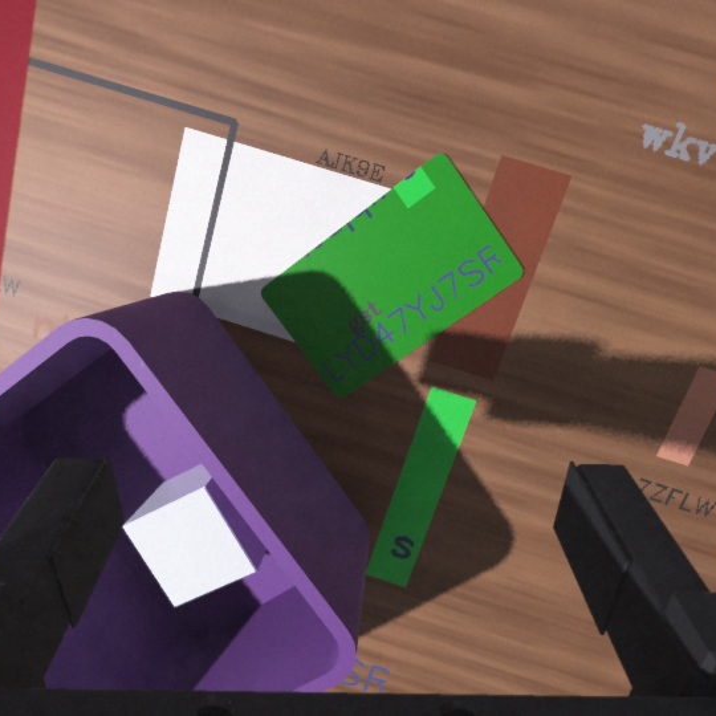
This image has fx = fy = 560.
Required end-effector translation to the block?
52 millimeters left, 63 millimeters down, 45 millimeters forward
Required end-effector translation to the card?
20 millimeters right, 16 millimeters up, 100 millimeters forward
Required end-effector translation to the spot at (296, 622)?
16 millimeters left, 102 millimeters down, 40 millimeters forward
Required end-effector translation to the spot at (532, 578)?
81 millimeters right, 102 millimeters down, 62 millimeters forward
